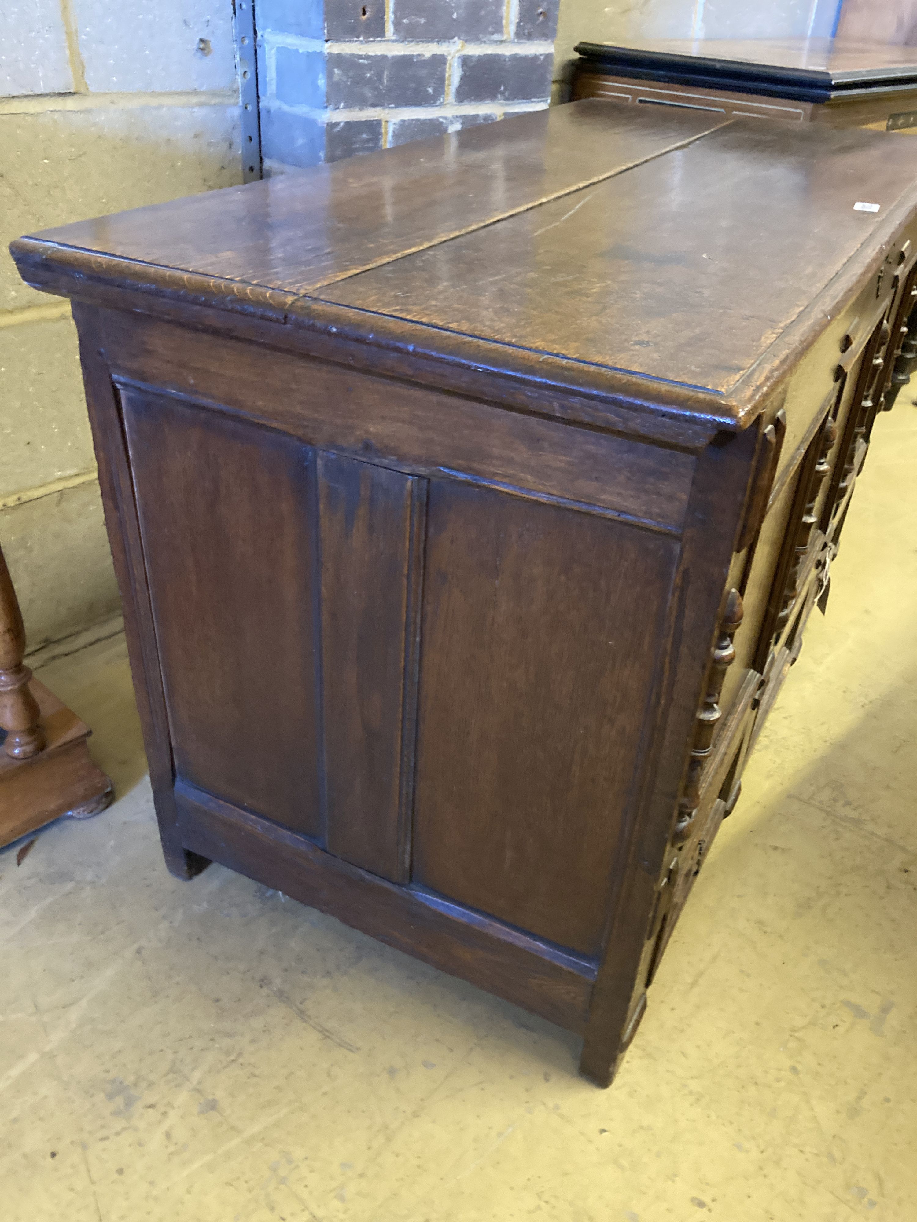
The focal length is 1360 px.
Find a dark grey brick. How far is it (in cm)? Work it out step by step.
Position in the image: (385, 80)
Opposite edges: (278, 80), (445, 80)
Apparent size = 445 − 278 = 167 px
Real size ≈ 22.7 cm
Distance = focal length × real size / apparent size = 1360 × 22.7 / 167 = 184.9 cm
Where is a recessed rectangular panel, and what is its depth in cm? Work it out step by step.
Position in the image: (533, 705)
Opposite edges: (526, 929), (541, 504)
Apparent size = √((541 − 526)² + (929 − 504)²) = 425 px
Real size ≈ 40.4 cm
Distance = focal length × real size / apparent size = 1360 × 40.4 / 425 = 129.3 cm
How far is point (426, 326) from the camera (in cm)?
113.5
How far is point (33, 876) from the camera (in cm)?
167.5
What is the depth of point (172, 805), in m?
1.611
